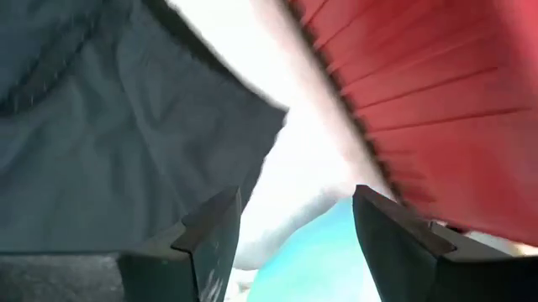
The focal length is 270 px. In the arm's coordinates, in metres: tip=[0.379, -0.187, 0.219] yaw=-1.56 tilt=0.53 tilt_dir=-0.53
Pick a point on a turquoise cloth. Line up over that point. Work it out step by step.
Turquoise cloth: pixel (316, 271)
Spot straight below the gripper: (229, 185)
Error right in the picture ≈ 0.071 m
Error up in the picture ≈ -0.077 m
Picture right, in the arm's axes = (cos(yaw), sin(yaw)) = (cos(-1.56), sin(-1.56)) = (0.011, -1.000)
Picture up, in the arm's axes = (-sin(yaw), cos(yaw)) = (1.000, 0.011)
Move = error right × picture right + error up × picture up = 0.071 × (0.011, -1.000) + (-0.077) × (1.000, 0.011) = (-0.076, -0.072) m
Target = tip + move = (0.379, -0.187) + (-0.076, -0.072) = (0.303, -0.259) m
Distance to move = √((-0.076)² + (-0.072)²) = 0.105 m
Lined up to begin with (within 0.02 m)? 0.105 ≥ 0.02, so no
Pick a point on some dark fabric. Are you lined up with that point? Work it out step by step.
Dark fabric: pixel (148, 132)
Spot straight below the gripper: (229, 185)
Error right in the picture ≈ -0.082 m
Error up in the picture ≈ 0.053 m
Picture right, in the arm's axes = (cos(yaw), sin(yaw)) = (cos(-1.56), sin(-1.56)) = (0.011, -1.000)
Picture up, in the arm's axes = (-sin(yaw), cos(yaw)) = (1.000, 0.011)
Move = error right × picture right + error up × picture up = -0.082 × (0.011, -1.000) + 0.053 × (1.000, 0.011) = (0.052, 0.083) m
Target = tip + move = (0.379, -0.187) + (0.052, 0.083) = (0.431, -0.104) m
Distance to move = √(0.052² + 0.083²) = 0.098 m
Lined up (within 0.02 m)? 0.098 ≥ 0.02, so no
